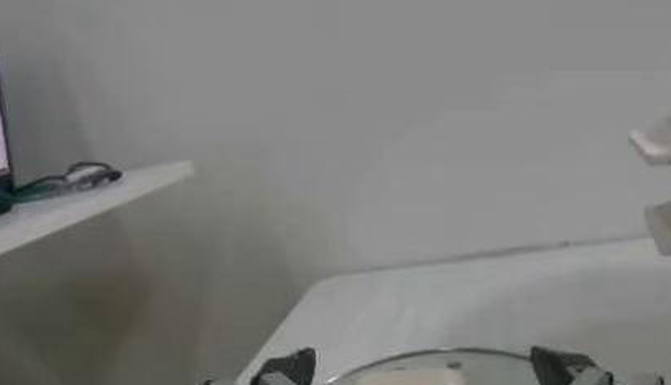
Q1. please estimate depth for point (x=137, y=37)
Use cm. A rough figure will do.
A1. 79 cm

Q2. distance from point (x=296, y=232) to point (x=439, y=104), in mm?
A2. 276 mm

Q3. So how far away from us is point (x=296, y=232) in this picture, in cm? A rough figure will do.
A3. 79 cm

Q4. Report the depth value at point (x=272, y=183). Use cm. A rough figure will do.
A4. 79 cm

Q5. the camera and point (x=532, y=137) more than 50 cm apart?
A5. Yes

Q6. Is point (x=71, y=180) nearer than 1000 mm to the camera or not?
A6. Yes

